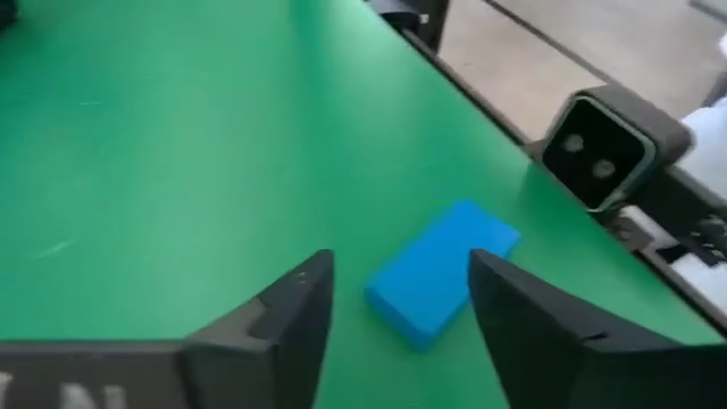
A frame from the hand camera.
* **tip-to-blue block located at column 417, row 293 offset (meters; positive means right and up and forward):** (0.008, -0.019, 0.017)
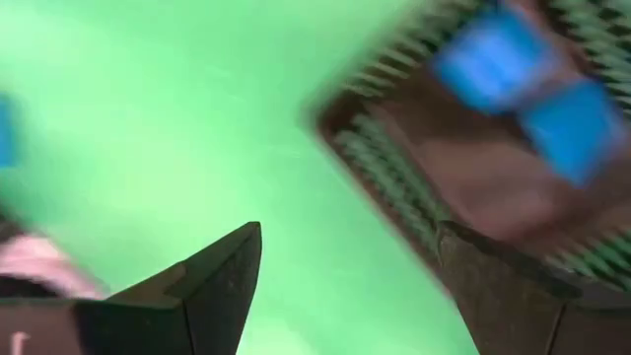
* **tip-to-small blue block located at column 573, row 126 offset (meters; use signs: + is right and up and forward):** (0.092, 0.031, 0.029)
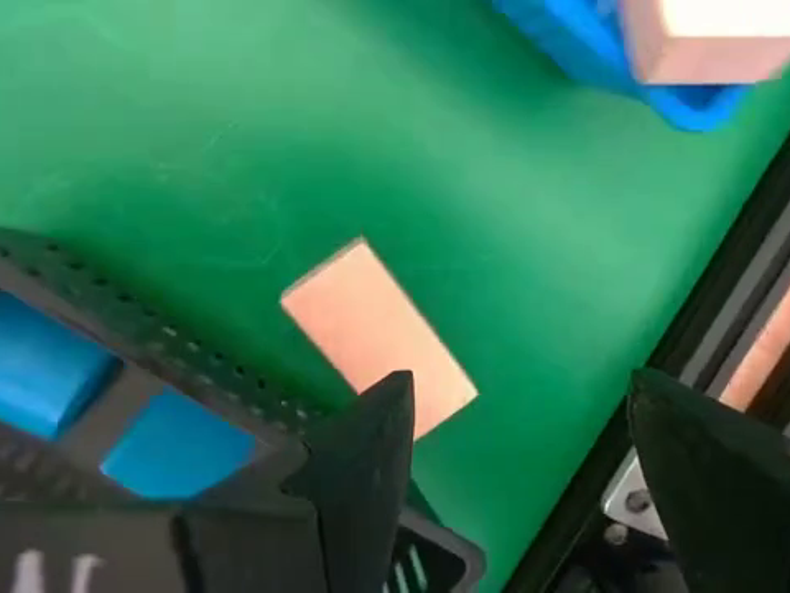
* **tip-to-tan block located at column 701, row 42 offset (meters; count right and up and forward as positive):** (0.033, 0.066, 0.011)
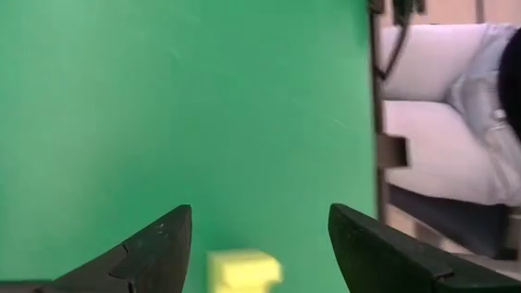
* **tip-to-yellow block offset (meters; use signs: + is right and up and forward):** (-0.004, -0.047, 0.030)
